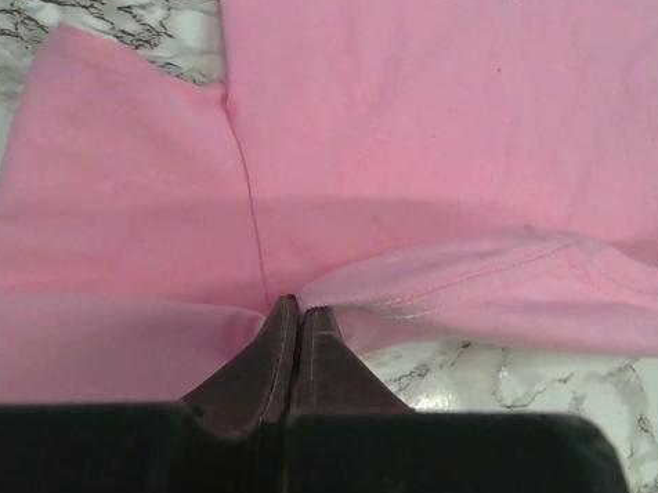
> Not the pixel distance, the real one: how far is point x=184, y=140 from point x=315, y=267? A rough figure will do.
Just about 78 millimetres.
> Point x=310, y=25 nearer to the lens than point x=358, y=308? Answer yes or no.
No
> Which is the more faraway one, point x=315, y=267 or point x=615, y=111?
Point x=615, y=111 is more distant.
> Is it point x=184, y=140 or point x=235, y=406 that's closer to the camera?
Point x=235, y=406 is the nearer one.
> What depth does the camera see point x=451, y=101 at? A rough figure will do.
286 millimetres, roughly.
